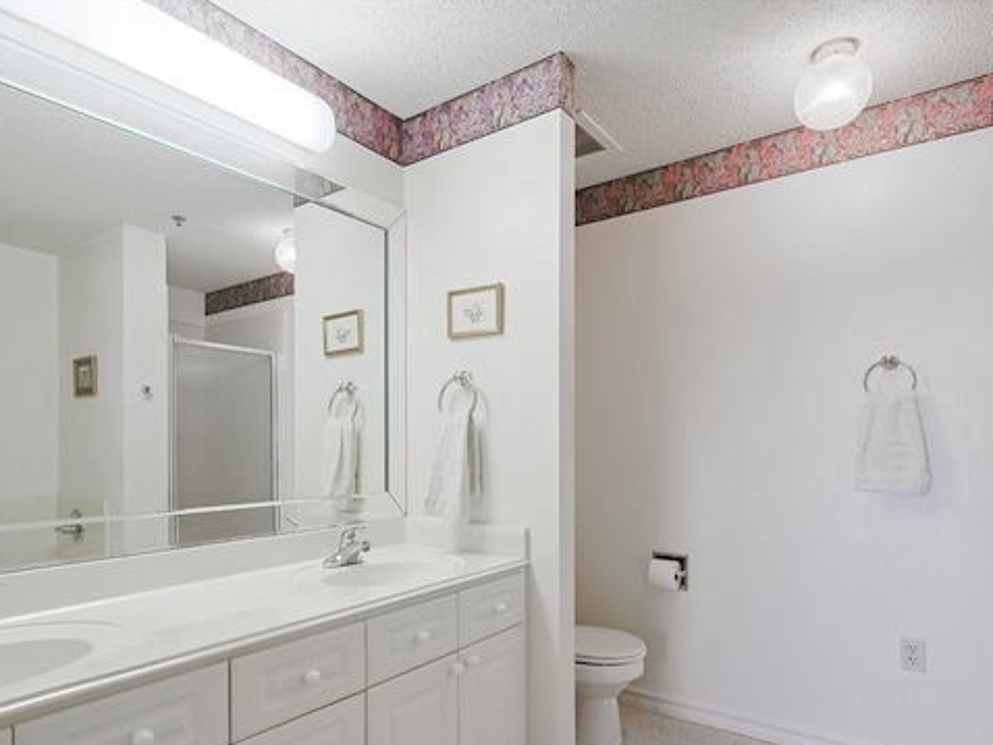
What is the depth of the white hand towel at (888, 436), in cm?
217.0
